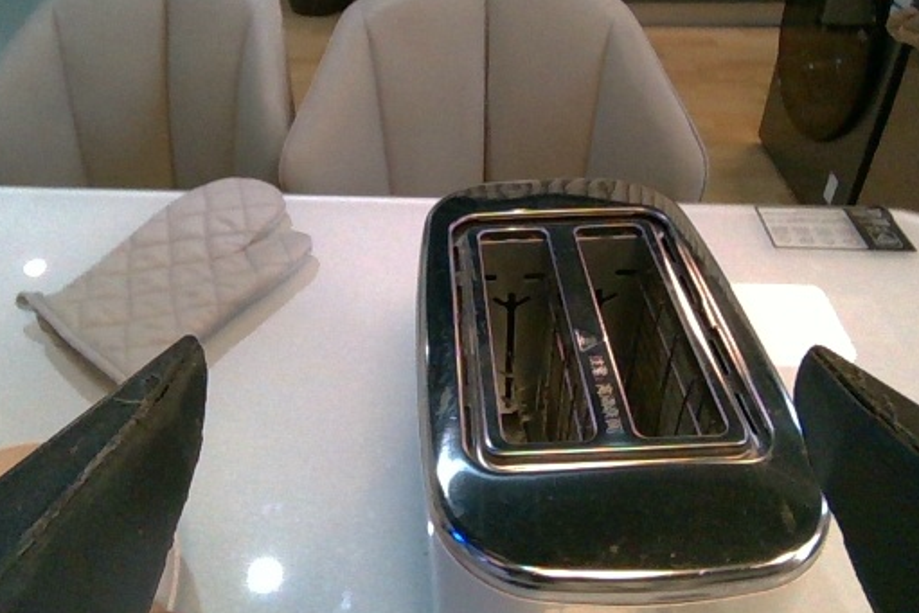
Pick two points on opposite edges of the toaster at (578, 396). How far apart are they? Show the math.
Real size ≈ 15.2 cm
Endpoints: (419, 414), (777, 375)
Size in pixels = sqrt((777 - 419)^2 + (414 - 375)^2) = 360 px
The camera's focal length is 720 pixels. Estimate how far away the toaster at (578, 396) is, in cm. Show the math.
Distance = focal length * real size / size in pixels = 720 * 15.2 / 360 = 30.4 cm
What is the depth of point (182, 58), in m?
0.958
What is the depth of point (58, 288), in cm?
65.1
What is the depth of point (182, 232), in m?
0.667
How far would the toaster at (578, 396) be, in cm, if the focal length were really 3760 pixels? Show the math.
Distance = focal length * real size / size in pixels = 3760 * 15.2 / 360 = 158.8 cm
